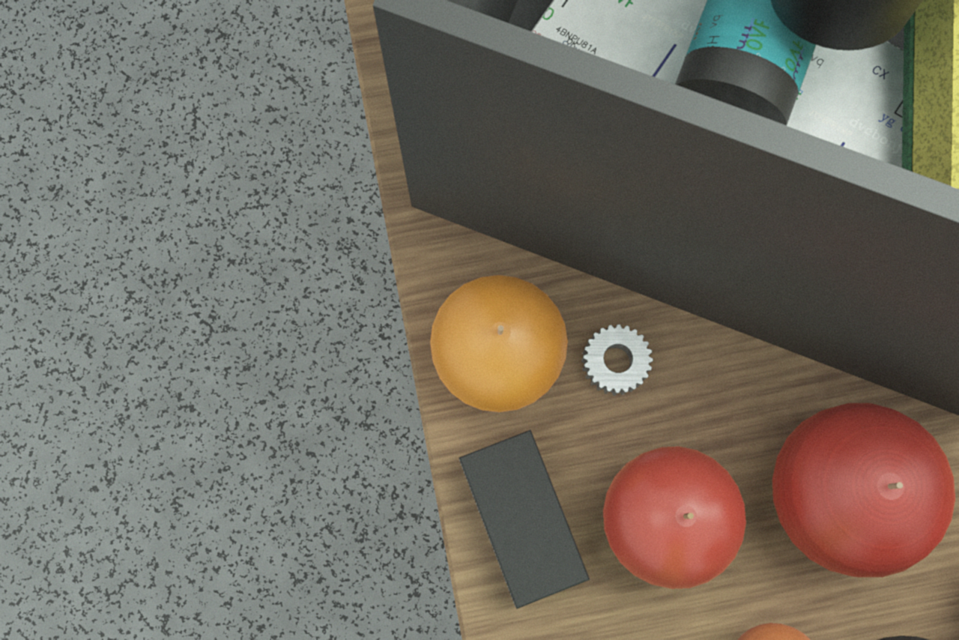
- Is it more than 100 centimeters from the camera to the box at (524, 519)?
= no
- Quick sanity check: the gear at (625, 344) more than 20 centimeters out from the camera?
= yes
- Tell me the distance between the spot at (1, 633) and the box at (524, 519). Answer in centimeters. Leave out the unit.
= 110.6
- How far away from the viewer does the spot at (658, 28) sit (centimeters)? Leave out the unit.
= 50.2
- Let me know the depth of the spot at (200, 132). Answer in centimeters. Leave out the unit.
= 150.3
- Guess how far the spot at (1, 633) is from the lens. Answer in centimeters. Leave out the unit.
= 137.9
